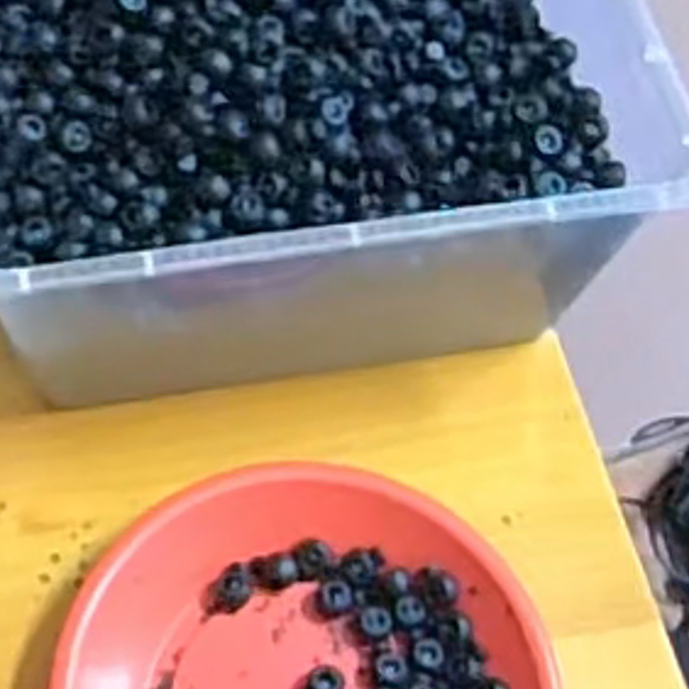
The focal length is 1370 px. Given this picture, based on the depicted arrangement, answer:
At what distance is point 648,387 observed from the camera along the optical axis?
1.503 metres

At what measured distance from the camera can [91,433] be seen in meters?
0.614

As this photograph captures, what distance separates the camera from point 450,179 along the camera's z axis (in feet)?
1.947

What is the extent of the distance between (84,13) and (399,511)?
0.823ft

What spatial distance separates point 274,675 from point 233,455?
0.106 m

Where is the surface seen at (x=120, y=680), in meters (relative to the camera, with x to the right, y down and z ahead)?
(-0.089, 0.133, 0.541)

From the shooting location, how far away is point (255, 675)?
1.840 ft

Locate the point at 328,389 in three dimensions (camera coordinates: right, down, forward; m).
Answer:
(-0.008, 0.021, 0.651)

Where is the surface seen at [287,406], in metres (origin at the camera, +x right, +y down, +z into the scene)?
(-0.027, 0.029, 0.641)

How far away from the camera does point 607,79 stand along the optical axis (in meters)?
0.604

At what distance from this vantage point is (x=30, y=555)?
0.574 m

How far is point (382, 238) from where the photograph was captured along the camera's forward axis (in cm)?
51.0

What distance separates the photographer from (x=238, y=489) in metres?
0.580

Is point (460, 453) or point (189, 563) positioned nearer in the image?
point (189, 563)

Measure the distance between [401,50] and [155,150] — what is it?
121 mm

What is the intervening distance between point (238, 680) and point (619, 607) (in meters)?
0.164

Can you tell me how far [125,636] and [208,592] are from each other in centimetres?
4.2

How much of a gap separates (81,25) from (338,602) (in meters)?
0.266

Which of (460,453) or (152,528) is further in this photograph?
(460,453)

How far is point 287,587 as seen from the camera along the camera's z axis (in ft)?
1.893
